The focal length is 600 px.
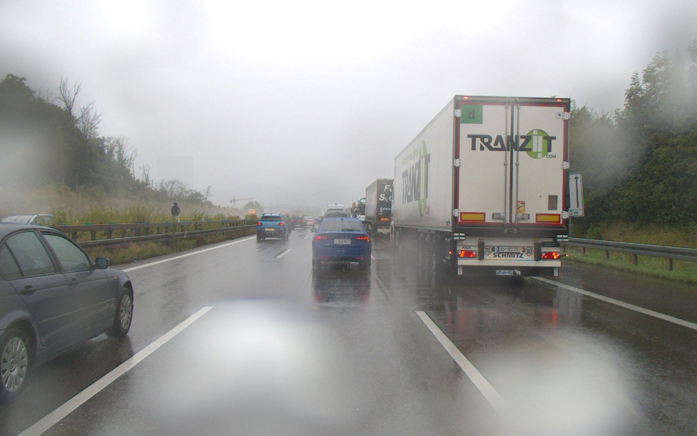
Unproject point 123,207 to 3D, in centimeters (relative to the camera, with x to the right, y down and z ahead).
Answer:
(-1112, -49, 3000)

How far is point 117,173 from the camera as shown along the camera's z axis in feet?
98.2

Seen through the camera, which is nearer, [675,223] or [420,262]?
[420,262]

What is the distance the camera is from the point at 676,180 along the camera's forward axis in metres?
23.4

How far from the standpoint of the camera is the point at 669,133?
25016 millimetres

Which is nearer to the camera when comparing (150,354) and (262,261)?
(150,354)

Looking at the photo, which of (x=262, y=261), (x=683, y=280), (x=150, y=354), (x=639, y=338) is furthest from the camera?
(x=262, y=261)

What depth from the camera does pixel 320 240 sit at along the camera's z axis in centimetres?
1710

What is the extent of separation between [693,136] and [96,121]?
2585 cm

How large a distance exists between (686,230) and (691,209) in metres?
0.77

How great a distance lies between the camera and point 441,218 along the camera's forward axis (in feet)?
43.6

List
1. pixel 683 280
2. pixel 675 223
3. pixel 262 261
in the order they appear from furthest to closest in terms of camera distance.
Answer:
pixel 262 261 → pixel 675 223 → pixel 683 280

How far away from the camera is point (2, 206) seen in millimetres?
62454

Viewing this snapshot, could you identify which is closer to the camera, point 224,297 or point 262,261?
point 224,297

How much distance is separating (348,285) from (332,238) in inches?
53.3

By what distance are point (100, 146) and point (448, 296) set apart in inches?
872

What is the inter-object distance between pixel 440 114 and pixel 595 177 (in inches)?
863

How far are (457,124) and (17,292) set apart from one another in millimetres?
10167

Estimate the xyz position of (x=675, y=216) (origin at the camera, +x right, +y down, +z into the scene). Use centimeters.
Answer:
(1306, -4, 2396)

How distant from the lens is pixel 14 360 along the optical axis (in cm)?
483

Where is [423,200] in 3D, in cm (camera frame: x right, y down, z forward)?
(166, -37, 1326)

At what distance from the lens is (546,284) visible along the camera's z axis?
2918cm

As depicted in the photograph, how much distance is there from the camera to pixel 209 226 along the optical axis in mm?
31020
